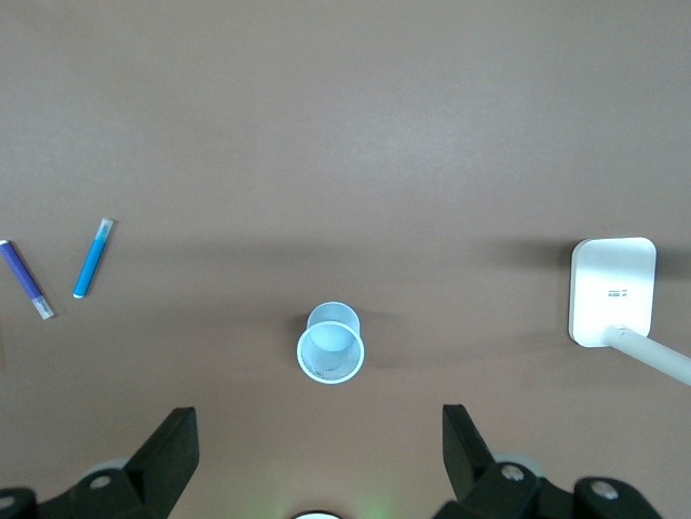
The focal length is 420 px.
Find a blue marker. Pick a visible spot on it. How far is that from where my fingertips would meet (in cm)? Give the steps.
Where the fingertips would meet: pixel (320, 413), depth ~ 16.4 cm
Blue marker: pixel (90, 267), depth ~ 62.7 cm
Ahead = object depth - fingertip depth = 62.7 - 16.4 = 46.3 cm
Right of the fingertips ~ -37.9 cm
Down from the fingertips ~ -5.0 cm
Straight-line distance = sqrt(ahead**2 + right**2 + down**2) = sqrt(46.3**2 + (-37.9)**2 + (-5.0)**2) = 60.0 cm
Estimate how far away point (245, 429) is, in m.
0.68
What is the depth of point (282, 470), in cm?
69.8
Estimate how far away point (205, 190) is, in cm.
61.6
